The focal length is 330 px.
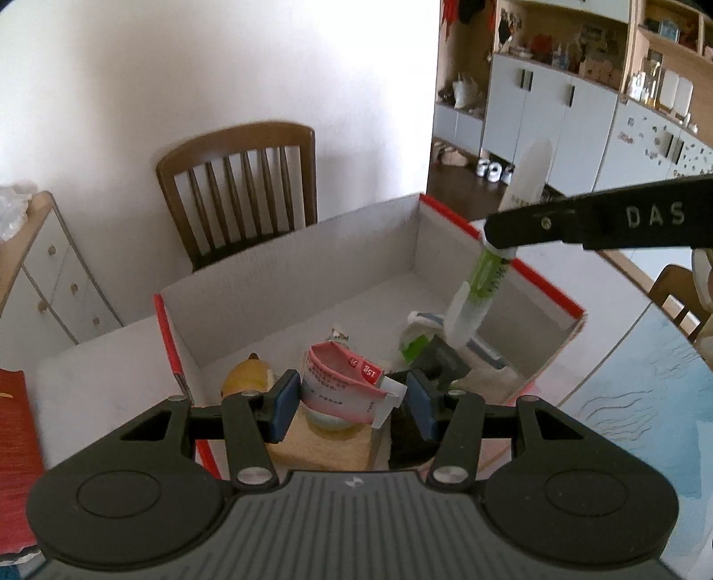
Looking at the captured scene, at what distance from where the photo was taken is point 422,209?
0.34 meters

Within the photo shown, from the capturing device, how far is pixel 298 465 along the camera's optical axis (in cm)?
23.3

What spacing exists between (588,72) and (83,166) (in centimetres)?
255.8

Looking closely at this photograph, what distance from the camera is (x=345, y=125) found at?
0.96 meters

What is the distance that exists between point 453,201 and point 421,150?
98.8 cm

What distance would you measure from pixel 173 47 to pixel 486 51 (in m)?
2.44

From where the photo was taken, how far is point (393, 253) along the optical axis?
0.37 metres

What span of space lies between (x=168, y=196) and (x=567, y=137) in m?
2.12

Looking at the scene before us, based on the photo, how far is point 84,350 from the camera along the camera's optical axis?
31.6 centimetres

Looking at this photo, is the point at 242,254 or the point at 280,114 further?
the point at 280,114

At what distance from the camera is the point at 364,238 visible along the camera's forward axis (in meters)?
0.33

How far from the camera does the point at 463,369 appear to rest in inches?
9.98

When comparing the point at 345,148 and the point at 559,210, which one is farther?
the point at 345,148

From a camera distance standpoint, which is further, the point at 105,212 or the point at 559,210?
the point at 105,212

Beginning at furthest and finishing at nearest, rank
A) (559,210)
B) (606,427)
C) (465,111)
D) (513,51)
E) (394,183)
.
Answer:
(465,111)
(513,51)
(394,183)
(606,427)
(559,210)

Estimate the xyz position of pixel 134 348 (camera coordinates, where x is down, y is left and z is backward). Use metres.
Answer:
(0.059, 0.252, -0.323)

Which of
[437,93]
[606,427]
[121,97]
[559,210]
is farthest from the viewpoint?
[437,93]

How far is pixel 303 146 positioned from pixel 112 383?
0.77 meters

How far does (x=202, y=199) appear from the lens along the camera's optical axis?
88.5cm

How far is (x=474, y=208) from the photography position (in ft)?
6.63

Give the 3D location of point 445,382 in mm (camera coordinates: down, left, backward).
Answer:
(68, -74, -255)

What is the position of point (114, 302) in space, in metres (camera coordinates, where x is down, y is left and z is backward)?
(0.020, 0.818, -0.937)

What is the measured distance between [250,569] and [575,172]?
228.6 centimetres
